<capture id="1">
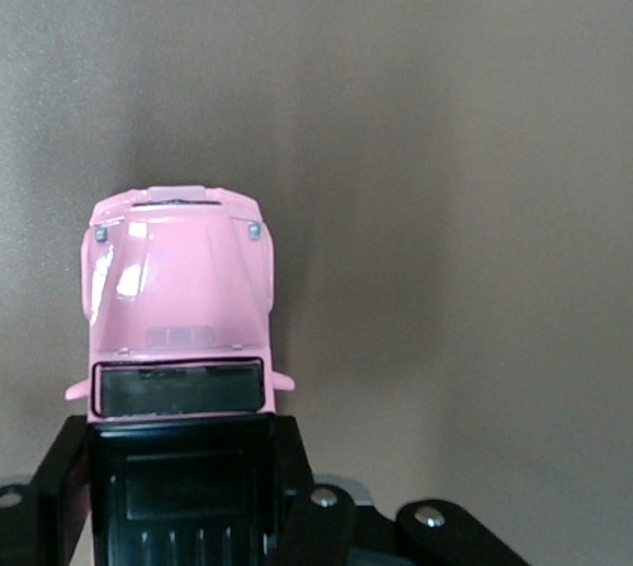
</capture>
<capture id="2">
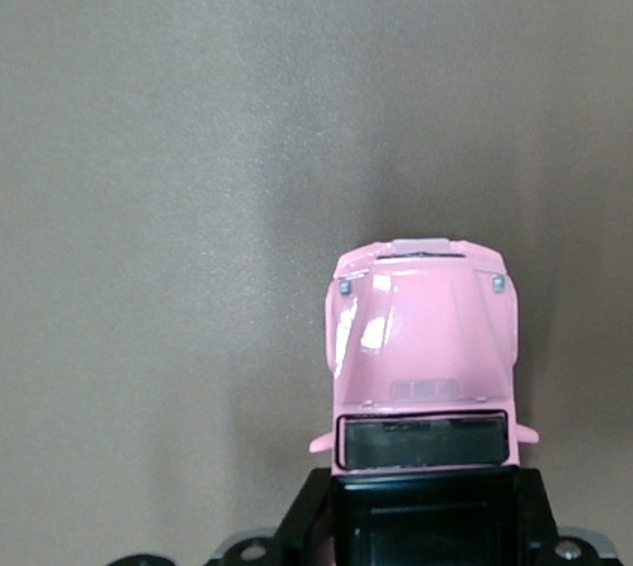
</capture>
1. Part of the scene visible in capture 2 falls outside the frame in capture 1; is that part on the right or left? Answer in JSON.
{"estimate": "left"}
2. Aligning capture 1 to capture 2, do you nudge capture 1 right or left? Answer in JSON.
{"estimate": "right"}
